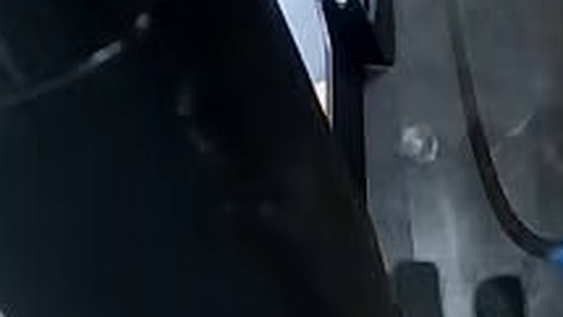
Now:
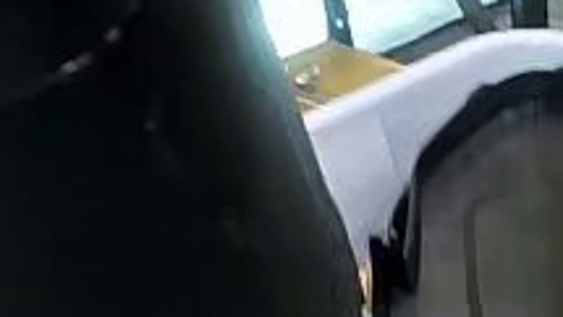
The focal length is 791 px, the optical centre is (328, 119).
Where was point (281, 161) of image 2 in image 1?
on the gripper
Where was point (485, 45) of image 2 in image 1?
out of view
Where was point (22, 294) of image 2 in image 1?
on the gripper
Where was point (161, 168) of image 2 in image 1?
on the gripper
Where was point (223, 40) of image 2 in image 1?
on the gripper
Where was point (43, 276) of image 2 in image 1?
on the gripper
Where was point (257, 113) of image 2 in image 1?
on the gripper
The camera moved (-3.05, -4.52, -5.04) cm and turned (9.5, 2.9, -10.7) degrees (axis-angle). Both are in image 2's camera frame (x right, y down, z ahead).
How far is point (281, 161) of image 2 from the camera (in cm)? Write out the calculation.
In image 1: it moves with the camera, so can't triangulate
Depth by eye: about 6.9 cm
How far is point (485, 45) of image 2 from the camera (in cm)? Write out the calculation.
In image 1: out of view, so can't triangulate
Depth by eye: about 44.2 cm
